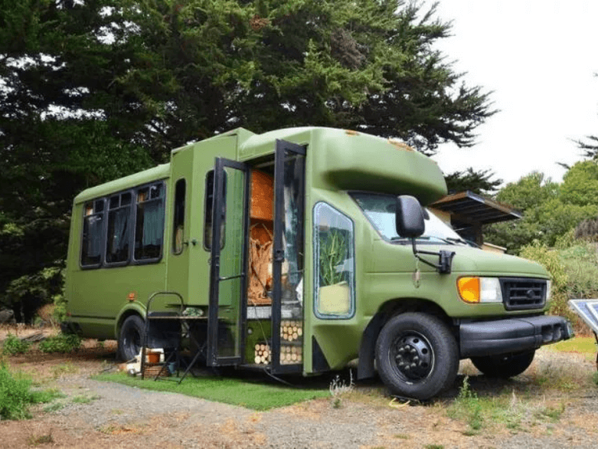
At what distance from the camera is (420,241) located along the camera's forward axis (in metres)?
6.60

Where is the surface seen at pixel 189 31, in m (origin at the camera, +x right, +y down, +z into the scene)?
(-2.78, -4.91, 16.06)

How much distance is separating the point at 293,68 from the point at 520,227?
75.3 feet

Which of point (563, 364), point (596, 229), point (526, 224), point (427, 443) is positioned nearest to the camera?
point (427, 443)

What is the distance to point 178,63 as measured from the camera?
17.3 metres

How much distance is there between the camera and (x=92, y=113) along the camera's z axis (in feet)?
50.0

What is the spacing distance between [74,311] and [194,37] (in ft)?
27.4

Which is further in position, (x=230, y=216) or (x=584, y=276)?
(x=584, y=276)

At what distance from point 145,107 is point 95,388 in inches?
378

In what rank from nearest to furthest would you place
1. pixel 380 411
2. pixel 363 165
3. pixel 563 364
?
pixel 380 411 → pixel 363 165 → pixel 563 364

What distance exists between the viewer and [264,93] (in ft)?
58.1

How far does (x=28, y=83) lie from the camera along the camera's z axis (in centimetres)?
1374

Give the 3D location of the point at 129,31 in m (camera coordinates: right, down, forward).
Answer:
(-4.39, -5.00, 16.37)

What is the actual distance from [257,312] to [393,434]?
2807 millimetres

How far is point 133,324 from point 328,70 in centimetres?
960

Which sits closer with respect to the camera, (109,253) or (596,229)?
(109,253)

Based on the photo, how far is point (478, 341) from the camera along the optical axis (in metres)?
5.74

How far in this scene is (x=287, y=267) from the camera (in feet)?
22.8

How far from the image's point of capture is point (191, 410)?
5948mm

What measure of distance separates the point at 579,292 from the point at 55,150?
38.6ft

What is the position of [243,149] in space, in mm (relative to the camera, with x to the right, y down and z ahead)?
(-681, -920, 7707)

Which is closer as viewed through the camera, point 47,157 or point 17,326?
point 47,157

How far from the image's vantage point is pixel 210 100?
1814 centimetres
